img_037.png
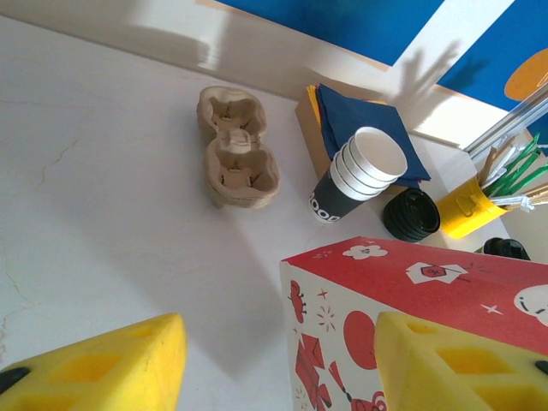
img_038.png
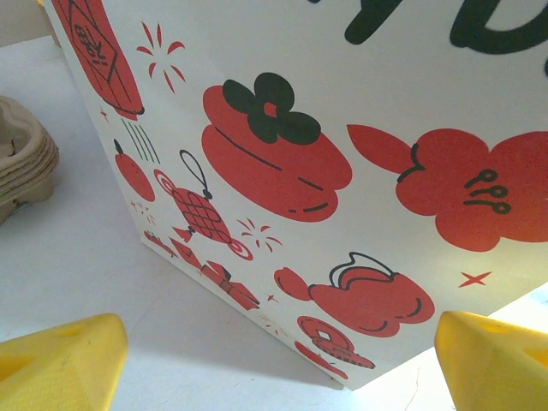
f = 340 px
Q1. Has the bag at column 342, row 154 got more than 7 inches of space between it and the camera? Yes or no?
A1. No

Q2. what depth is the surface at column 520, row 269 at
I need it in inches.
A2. 3.7

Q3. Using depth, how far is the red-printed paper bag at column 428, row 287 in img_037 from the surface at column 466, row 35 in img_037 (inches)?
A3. 25.4

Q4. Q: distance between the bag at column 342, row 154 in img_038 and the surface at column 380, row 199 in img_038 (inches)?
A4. 0.7

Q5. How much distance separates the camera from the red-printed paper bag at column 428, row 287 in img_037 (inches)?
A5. 8.8

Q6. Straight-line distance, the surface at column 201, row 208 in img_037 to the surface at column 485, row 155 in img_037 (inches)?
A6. 31.8

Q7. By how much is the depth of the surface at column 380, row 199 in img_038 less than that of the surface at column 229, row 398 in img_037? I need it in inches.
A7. 10.7

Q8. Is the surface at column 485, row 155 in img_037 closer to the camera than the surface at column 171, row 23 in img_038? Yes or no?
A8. No

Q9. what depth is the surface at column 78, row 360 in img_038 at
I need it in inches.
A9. 2.9

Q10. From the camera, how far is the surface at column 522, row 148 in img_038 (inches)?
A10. 2.9

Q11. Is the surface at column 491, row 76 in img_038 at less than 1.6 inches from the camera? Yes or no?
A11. No

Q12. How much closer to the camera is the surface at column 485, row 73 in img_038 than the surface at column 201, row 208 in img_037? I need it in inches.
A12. 16.7

